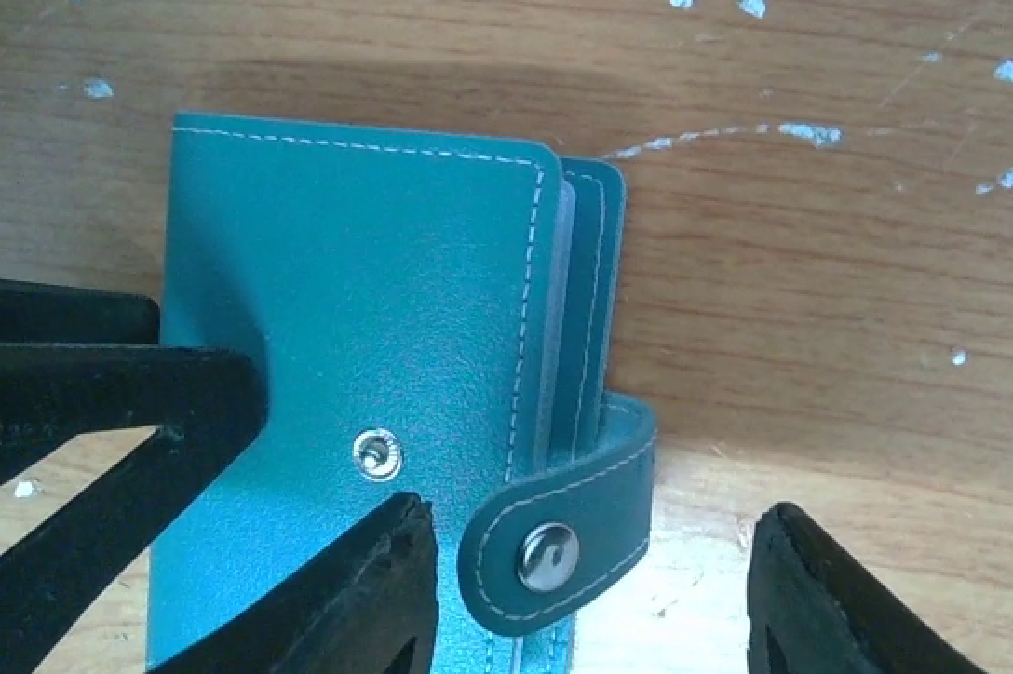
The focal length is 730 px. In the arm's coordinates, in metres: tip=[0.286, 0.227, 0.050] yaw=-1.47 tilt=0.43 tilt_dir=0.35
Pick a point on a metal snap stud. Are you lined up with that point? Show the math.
Metal snap stud: at (546, 563)
Where the gripper would land: (610, 498)
Error right in the image ≈ -0.008 m
Error up in the image ≈ -0.007 m
Image right, in the arm's axes = (cos(yaw), sin(yaw)) = (cos(-1.47), sin(-1.47)) = (0.101, -0.995)
Image up, in the arm's axes = (-sin(yaw), cos(yaw)) = (0.995, 0.101)
Move = error right · image right + error up · image up = -0.008 · (0.101, -0.995) + (-0.007) · (0.995, 0.101) = (-0.008, 0.007) m
Goal = tip + move = (0.286, 0.227) + (-0.008, 0.007) = (0.278, 0.234) m
Length of the move = √((-0.008)² + 0.007²) = 0.011 m
Lined up (within 0.02 m)? 0.011 < 0.02, so yes
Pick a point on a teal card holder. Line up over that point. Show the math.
Teal card holder: at (414, 283)
Where the gripper would land: (610, 498)
Error right in the image ≈ -0.031 m
Error up in the image ≈ 0.031 m
Image right, in the arm's axes = (cos(yaw), sin(yaw)) = (cos(-1.47), sin(-1.47)) = (0.101, -0.995)
Image up, in the arm's axes = (-sin(yaw), cos(yaw)) = (0.995, 0.101)
Move = error right · image right + error up · image up = -0.031 · (0.101, -0.995) + 0.031 · (0.995, 0.101) = (0.028, 0.034) m
Goal = tip + move = (0.286, 0.227) + (0.028, 0.034) = (0.314, 0.261) m
Length of the move = √(0.028² + 0.034²) = 0.044 m
Lined up before moving (within 0.02 m)? 0.044 ≥ 0.02, so no
